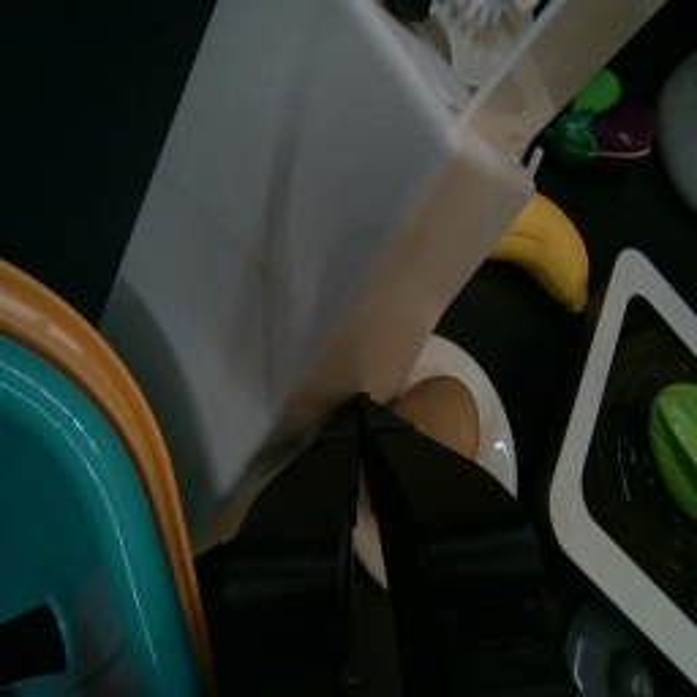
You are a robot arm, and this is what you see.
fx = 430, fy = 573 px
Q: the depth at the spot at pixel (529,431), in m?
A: 0.238 metres
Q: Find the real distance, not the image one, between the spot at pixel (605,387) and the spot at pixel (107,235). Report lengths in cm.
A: 25.6 centimetres
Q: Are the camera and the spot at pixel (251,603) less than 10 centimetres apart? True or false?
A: true
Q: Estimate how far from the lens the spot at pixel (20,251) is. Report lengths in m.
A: 0.175 metres
